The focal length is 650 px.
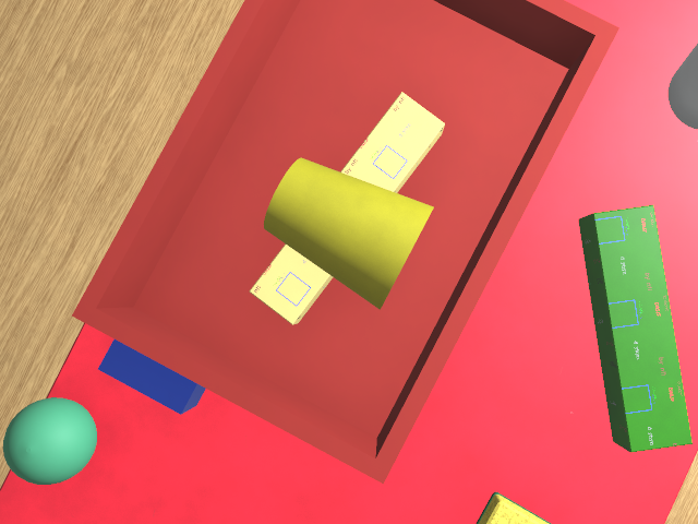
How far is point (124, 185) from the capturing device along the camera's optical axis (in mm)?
1292

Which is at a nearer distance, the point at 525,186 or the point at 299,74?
the point at 525,186

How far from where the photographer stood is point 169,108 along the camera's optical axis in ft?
4.250

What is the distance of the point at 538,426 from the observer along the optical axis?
54.1 centimetres

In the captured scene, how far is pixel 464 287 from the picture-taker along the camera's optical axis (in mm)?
481

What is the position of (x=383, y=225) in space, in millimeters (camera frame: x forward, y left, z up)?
(470, -25, 26)

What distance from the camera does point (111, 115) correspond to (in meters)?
1.301

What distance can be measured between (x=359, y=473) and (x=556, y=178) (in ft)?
0.985

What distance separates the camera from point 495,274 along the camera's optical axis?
1.806ft

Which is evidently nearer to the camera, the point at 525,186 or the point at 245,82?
the point at 525,186

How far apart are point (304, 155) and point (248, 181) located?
0.053m

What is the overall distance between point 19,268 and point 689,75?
1214mm

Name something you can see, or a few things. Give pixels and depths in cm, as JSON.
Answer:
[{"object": "cup", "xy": [346, 226], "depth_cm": 47.3}, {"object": "ball", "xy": [49, 441], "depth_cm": 50.0}, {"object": "box", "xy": [635, 330], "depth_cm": 50.2}]

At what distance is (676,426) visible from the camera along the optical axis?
496 millimetres

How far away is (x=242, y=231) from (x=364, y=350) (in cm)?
14.5

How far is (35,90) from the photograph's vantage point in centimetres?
131.2

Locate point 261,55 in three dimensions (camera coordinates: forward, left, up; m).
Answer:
(0.548, 0.073, 0.172)

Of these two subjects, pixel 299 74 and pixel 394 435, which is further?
pixel 299 74
